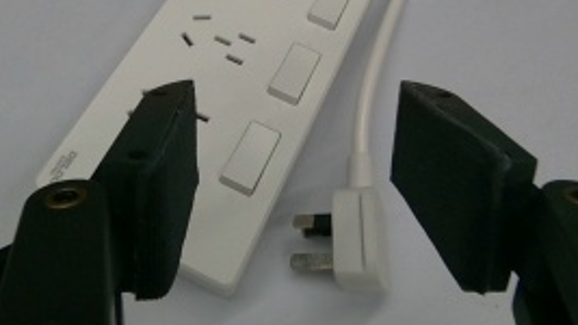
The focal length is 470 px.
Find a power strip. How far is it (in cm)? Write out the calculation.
Location: (250, 33)
Opposite edges: (158, 14), (315, 111)
Size in pixels = sqrt((315 - 158)^2 + (111 - 14)^2) = 185 px
True size ≈ 8.5 cm
Distance from the camera = focal length * true size / size in pixels = 470 * 8.5 / 185 = 21.6 cm
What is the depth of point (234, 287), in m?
0.168
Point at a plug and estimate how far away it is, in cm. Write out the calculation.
Location: (353, 222)
Opposite edges: (339, 191), (339, 282)
Size in pixels = 282 - 191 = 91 px
True size ≈ 3.2 cm
Distance from the camera = focal length * true size / size in pixels = 470 * 3.2 / 91 = 16.5 cm
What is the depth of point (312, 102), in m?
0.201
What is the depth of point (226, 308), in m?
0.184
